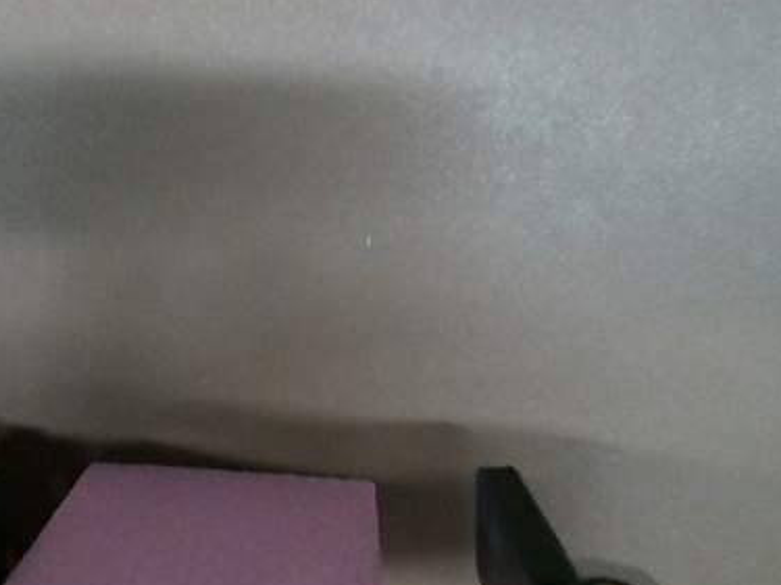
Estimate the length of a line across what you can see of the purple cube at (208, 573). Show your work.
Physical size ~ 6.0 cm
Endpoints: (11, 573), (382, 573)
Size in pixels = 382 - 11 = 371 px
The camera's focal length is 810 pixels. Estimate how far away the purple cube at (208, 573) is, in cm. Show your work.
Distance = focal length * physical size / size in pixels = 810 * 6.0 / 371 = 13.1 cm
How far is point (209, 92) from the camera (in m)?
0.163
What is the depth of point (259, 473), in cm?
16.8
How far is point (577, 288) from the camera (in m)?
0.161
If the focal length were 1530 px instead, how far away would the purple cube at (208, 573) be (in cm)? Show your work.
Distance = focal length * physical size / size in pixels = 1530 * 6.0 / 371 = 24.7 cm
